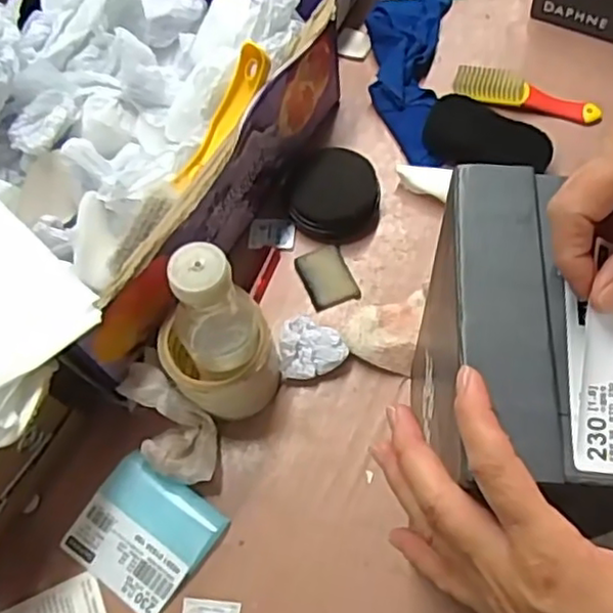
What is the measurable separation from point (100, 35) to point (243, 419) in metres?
0.365

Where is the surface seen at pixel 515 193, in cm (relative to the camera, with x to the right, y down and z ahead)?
(10.4, -5.6, 32.9)

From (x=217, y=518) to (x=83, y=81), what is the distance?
1.302 feet

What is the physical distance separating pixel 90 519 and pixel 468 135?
49.5 cm

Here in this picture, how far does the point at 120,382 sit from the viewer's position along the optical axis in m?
0.581

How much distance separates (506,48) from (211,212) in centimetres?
41.9

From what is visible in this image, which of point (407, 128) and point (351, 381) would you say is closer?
point (351, 381)

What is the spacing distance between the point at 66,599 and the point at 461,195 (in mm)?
449

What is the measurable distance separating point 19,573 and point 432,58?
63.7cm

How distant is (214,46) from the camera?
60.7cm

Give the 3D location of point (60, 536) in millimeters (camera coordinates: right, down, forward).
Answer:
(-198, 187, 580)

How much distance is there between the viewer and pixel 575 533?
0.255m

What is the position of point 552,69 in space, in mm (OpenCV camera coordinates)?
(275, -265, 737)

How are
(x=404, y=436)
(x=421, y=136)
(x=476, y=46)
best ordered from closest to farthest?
(x=404, y=436) → (x=421, y=136) → (x=476, y=46)

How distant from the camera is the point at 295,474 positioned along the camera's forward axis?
23.09 inches

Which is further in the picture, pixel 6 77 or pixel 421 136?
pixel 421 136

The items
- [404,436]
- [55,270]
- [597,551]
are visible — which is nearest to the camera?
[597,551]

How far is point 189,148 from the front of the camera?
0.599m

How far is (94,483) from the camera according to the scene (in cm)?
59.3

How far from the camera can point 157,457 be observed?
1.833 ft

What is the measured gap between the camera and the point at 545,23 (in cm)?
75.9

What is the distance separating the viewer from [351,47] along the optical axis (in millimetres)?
772

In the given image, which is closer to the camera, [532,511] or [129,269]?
[532,511]
